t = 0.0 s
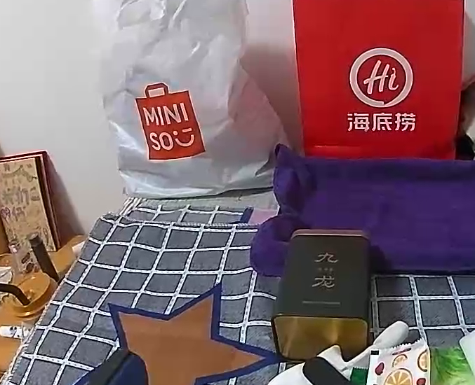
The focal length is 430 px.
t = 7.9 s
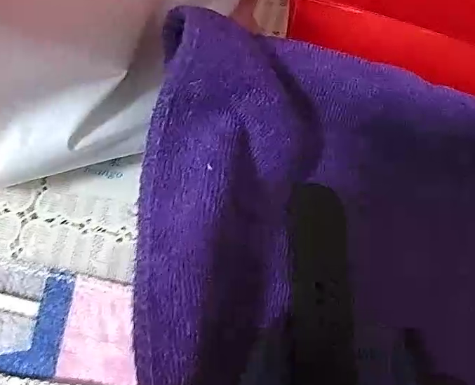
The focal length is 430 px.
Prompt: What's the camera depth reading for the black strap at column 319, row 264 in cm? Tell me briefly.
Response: Looks like 13.4 centimeters.

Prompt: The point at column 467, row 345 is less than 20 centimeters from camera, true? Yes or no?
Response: Yes.

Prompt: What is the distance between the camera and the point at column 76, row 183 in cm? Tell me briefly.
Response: About 16.3 centimeters from the camera.

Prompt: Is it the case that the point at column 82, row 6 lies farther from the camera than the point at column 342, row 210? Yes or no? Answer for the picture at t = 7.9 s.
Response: No.

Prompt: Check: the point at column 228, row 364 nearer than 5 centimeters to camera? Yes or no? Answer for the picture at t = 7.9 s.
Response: No.

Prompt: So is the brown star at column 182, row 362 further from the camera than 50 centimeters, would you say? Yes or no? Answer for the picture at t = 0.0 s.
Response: No.

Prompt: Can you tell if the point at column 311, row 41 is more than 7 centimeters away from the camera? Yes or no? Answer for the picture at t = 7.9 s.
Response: Yes.

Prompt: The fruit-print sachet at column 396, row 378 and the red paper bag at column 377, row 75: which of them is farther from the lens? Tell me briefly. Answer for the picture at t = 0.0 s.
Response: Looks like the red paper bag.

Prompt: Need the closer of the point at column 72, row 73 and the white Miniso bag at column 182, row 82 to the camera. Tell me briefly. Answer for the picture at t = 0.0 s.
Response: the white Miniso bag at column 182, row 82

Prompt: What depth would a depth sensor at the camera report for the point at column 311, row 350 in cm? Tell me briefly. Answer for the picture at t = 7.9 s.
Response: About 11.9 centimeters from the camera.

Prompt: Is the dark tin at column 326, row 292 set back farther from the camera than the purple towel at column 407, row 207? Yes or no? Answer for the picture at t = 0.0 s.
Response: No.

